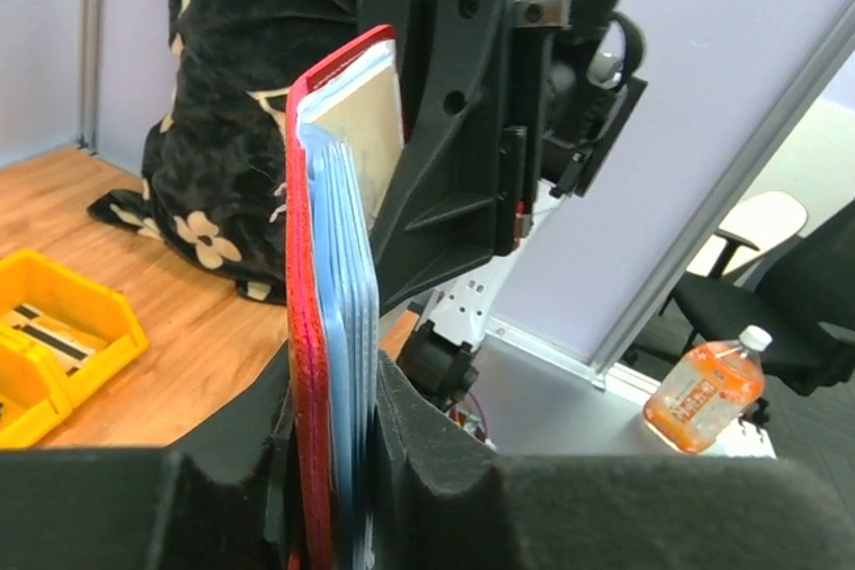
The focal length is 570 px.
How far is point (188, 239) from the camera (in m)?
0.820
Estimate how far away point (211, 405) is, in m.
0.653
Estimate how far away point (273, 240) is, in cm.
76.7
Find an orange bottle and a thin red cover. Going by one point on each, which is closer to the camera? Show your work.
Orange bottle: at (711, 388), depth ≈ 75.7 cm
Thin red cover: at (308, 366), depth ≈ 8.4 cm
Compare the depths: 8.4 < 75.7
Closer: thin red cover
